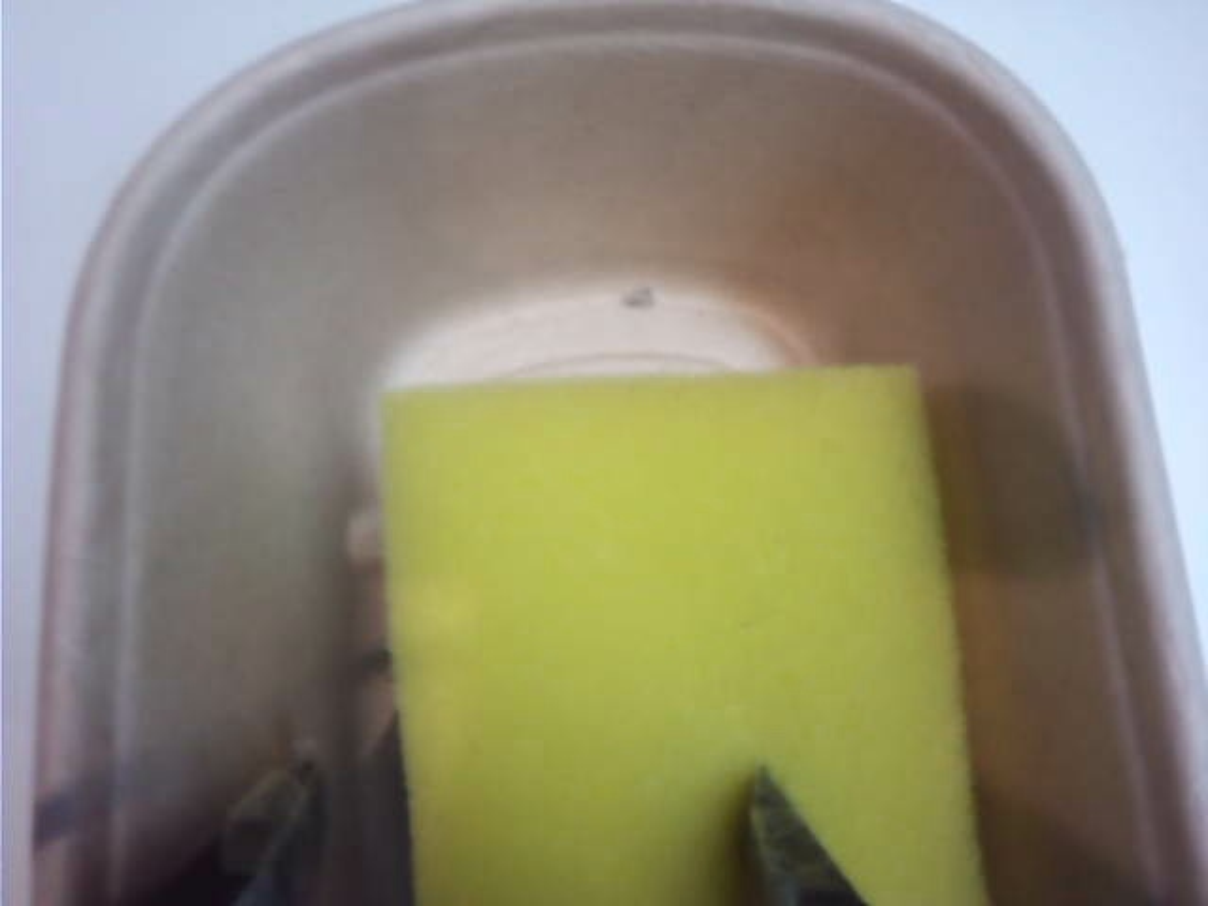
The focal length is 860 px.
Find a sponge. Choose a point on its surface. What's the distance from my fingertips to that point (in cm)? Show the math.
Where the fingertips would meet: at (534, 784), depth ~ 9.6 cm
Sponge: at (669, 586), depth ~ 9.8 cm
Ahead = object depth - fingertip depth = 9.8 - 9.6 = 0.2 cm
Right of the fingertips ~ 1.5 cm
Down from the fingertips ~ -2.2 cm
Total distance = sqrt(ahead**2 + right**2 + down**2) = sqrt(0.2**2 + 1.5**2 + (-2.2)**2) = 2.7 cm
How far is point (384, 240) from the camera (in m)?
0.122
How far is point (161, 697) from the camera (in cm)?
9.5
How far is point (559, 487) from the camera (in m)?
0.101
